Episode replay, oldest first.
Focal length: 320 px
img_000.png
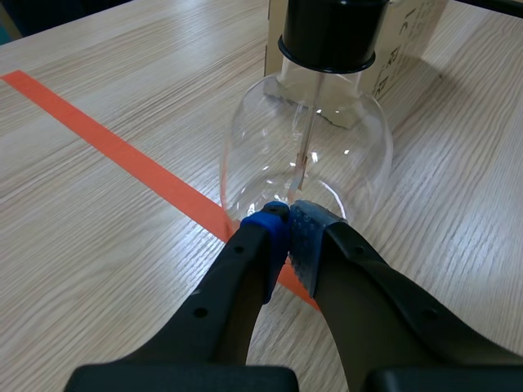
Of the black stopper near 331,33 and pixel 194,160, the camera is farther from pixel 194,160.
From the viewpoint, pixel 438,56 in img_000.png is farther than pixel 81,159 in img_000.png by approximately 13 centimeters.
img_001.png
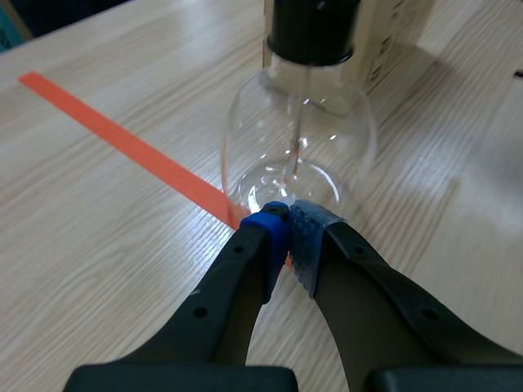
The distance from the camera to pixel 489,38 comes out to 39 centimeters.
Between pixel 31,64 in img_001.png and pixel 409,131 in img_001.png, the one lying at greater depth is pixel 31,64 in img_001.png.
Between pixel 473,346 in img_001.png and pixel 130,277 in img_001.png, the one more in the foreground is pixel 473,346 in img_001.png.
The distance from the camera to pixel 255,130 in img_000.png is 15 centimeters.
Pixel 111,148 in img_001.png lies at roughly 26 centimeters from the camera.
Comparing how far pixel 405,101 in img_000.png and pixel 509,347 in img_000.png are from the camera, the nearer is pixel 509,347 in img_000.png.
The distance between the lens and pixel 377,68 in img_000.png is 25 centimeters.
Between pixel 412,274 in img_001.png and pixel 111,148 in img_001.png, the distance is 25 centimeters.
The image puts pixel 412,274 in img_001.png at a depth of 20 centimeters.
